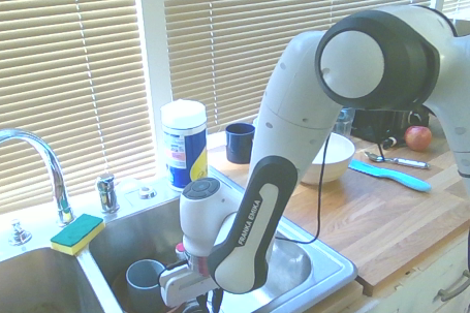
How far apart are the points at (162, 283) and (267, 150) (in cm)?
38.0
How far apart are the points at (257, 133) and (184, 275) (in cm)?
35.9
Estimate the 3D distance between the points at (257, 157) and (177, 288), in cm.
36.5
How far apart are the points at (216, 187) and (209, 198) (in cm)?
2.7
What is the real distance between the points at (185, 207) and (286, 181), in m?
0.23
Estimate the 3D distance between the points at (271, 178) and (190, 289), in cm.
37.1
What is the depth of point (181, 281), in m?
0.78
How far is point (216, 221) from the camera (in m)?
0.71
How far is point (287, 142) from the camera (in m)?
0.54
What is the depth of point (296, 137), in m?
0.54
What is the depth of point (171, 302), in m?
0.79
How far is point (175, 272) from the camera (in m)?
0.78
